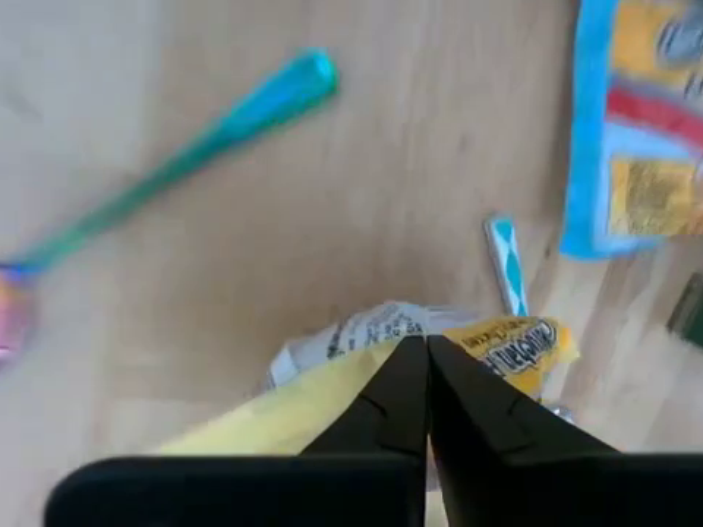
The teal-handled spoon near x=265, y=107 is how far from the camera?
The z-distance from the camera to the teal-handled spoon near x=265, y=107 is 18.2 centimeters.
From this vantage point, how far off is point x=570, y=35?
Point x=570, y=35 appears at a camera distance of 21.0 centimeters.
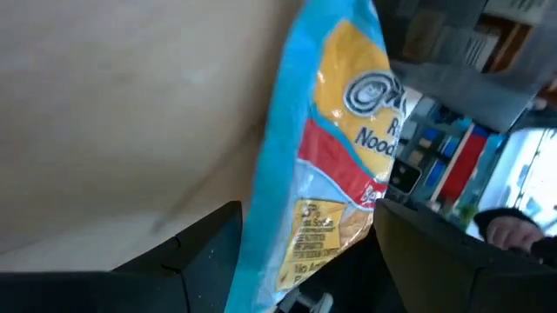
Point x=267, y=59 is how far from the camera?
The z-distance from the camera to point x=267, y=59 is 10.1 centimeters.
From this vantage point, how far off is the packet near x=335, y=148?
The packet near x=335, y=148 appears at a camera distance of 11.8 centimeters.
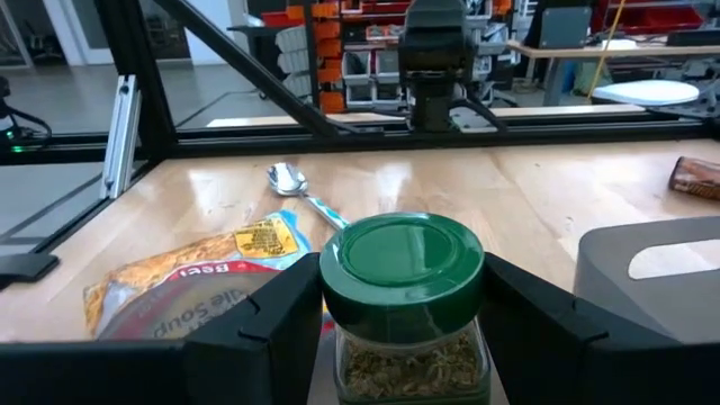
Point x=678, y=179 is how far from the camera?
The z-distance from the camera to point x=678, y=179 is 34.1 centimeters.
From this vantage point, how far off is the green lid near x=402, y=264?
The green lid near x=402, y=264 appears at a camera distance of 9.1 centimeters.
